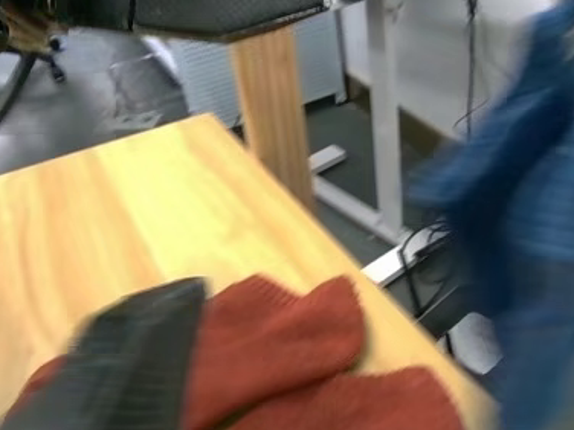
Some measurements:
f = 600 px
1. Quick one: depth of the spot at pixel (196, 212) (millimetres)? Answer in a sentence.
Along the camera's viewing axis, the spot at pixel (196, 212) is 440 mm out.
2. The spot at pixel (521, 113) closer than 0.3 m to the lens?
Yes
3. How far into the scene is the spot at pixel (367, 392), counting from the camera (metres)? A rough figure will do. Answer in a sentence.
The distance from the camera to the spot at pixel (367, 392) is 0.29 m.
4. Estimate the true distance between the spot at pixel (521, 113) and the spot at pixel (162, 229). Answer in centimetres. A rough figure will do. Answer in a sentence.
The distance separating the spot at pixel (521, 113) and the spot at pixel (162, 229) is roughly 31 cm.
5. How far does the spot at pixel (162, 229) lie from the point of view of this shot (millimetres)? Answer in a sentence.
In this image, the depth of the spot at pixel (162, 229) is roughly 428 mm.
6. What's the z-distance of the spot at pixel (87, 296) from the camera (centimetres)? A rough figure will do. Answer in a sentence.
The spot at pixel (87, 296) lies at roughly 39 cm from the camera.
